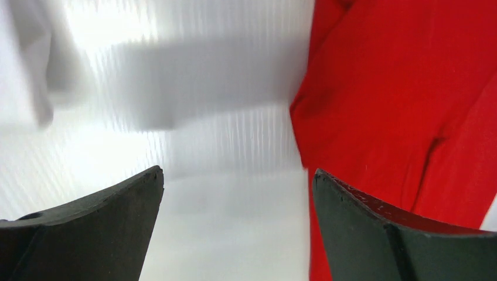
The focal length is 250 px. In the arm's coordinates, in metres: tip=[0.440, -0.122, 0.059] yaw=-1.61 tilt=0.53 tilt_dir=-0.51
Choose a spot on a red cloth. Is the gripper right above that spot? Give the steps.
Red cloth: at (394, 106)
Spot straight below the gripper: (224, 142)
Offset right in the image ≈ 0.139 m
Offset up in the image ≈ 0.019 m
Image right, in the arm's axes = (cos(yaw), sin(yaw)) = (cos(-1.61), sin(-1.61)) = (-0.039, -0.999)
Image up, in the arm's axes = (-sin(yaw), cos(yaw)) = (0.999, -0.039)
Move = offset right * image right + offset up * image up = 0.139 * (-0.039, -0.999) + 0.019 * (0.999, -0.039) = (0.014, -0.140) m
Goal = tip + move = (0.440, -0.122) + (0.014, -0.140) = (0.454, -0.262) m
Distance to move = sqrt(0.014^2 + (-0.140)^2) = 0.141 m
Lined up (within 0.02 m)? 0.141 >= 0.02, so no
